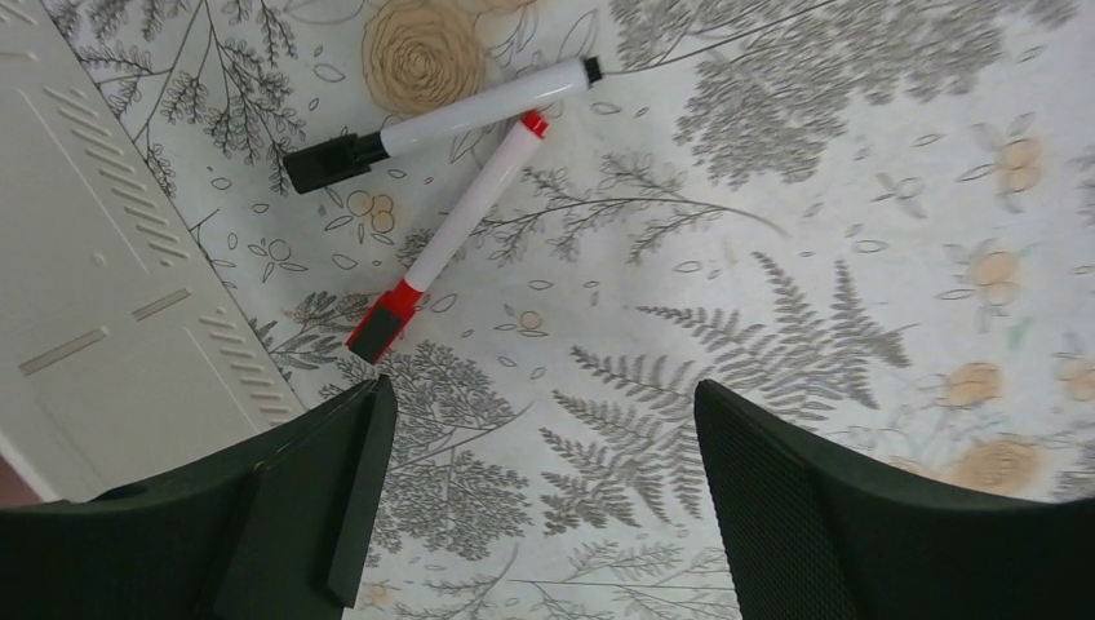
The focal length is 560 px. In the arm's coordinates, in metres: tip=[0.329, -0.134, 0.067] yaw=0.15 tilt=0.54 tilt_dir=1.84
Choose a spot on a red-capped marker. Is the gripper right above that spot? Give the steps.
Red-capped marker: at (446, 239)
Where the gripper would land: (554, 316)
Offset right in the picture ~ -0.037 m
Offset up in the picture ~ 0.029 m
Picture right, in the arm's axes = (cos(yaw), sin(yaw)) = (cos(0.15), sin(0.15)) = (0.989, 0.149)
Picture up, in the arm's axes = (-sin(yaw), cos(yaw)) = (-0.149, 0.989)
Move = offset right * picture right + offset up * picture up = -0.037 * (0.989, 0.149) + 0.029 * (-0.149, 0.989) = (-0.041, 0.023) m
Target = tip + move = (0.329, -0.134) + (-0.041, 0.023) = (0.288, -0.111) m
Distance to move = sqrt((-0.041)**2 + 0.023**2) = 0.047 m
Lined up (within 0.02 m)? 0.047 >= 0.02, so no
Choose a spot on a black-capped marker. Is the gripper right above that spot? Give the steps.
Black-capped marker: at (439, 125)
Where the gripper would land: (554, 316)
Offset right in the picture ~ -0.037 m
Offset up in the picture ~ 0.065 m
Picture right, in the arm's axes = (cos(yaw), sin(yaw)) = (cos(0.15), sin(0.15)) = (0.989, 0.149)
Picture up, in the arm's axes = (-sin(yaw), cos(yaw)) = (-0.149, 0.989)
Move = offset right * picture right + offset up * picture up = -0.037 * (0.989, 0.149) + 0.065 * (-0.149, 0.989) = (-0.046, 0.059) m
Target = tip + move = (0.329, -0.134) + (-0.046, 0.059) = (0.283, -0.075) m
Distance to move = sqrt((-0.046)**2 + 0.059**2) = 0.075 m
Lined up (within 0.02 m)? 0.075 >= 0.02, so no
